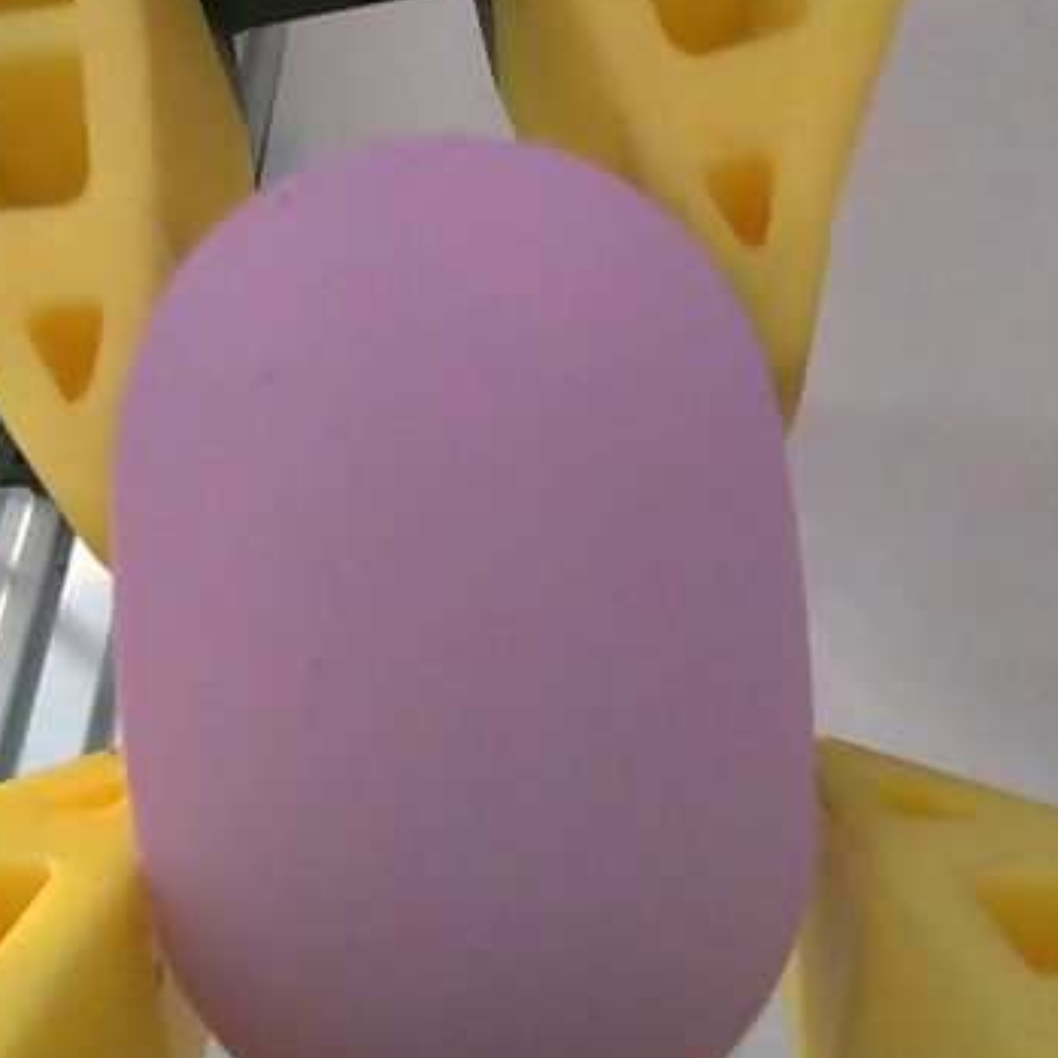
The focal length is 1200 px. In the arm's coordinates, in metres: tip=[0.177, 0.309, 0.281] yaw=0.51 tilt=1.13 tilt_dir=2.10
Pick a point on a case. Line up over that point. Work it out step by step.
Case: pixel (465, 644)
Where the gripper would land: (502, 792)
Error right in the image: about -0.001 m
Error up in the image: about -0.003 m
Image right, in the arm's axes = (cos(yaw), sin(yaw)) = (cos(0.51), sin(0.51)) = (0.873, 0.488)
Image up, in the arm's axes = (-sin(yaw), cos(yaw)) = (-0.488, 0.873)
Move = error right * image right + error up * image up = -0.001 * (0.873, 0.488) + (-0.003) * (-0.488, 0.873) = (0.001, -0.003) m
New position = tip + move = (0.177, 0.309) + (0.001, -0.003) = (0.178, 0.306) m
Distance to move = sqrt(0.001^2 + (-0.003)^2) = 0.003 m
Already lined up (within 0.02 m)? 0.003 < 0.02, so yes
